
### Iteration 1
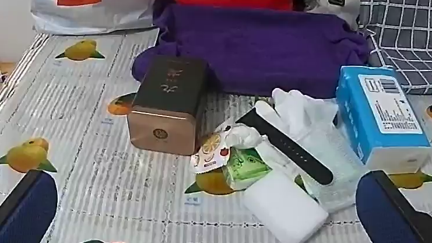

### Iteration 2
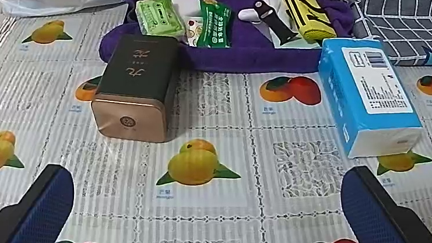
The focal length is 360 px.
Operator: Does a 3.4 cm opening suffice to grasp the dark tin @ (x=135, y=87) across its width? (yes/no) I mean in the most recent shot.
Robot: No
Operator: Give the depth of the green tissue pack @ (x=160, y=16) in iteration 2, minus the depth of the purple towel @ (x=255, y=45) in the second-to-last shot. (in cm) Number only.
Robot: -11.7
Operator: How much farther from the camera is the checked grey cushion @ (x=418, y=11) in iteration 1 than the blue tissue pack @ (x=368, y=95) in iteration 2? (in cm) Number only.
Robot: 22.7
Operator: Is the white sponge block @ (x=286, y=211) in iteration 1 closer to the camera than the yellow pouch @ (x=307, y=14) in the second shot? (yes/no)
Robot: Yes
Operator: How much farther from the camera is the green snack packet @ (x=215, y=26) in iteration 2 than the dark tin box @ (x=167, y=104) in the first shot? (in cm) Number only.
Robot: 12.8
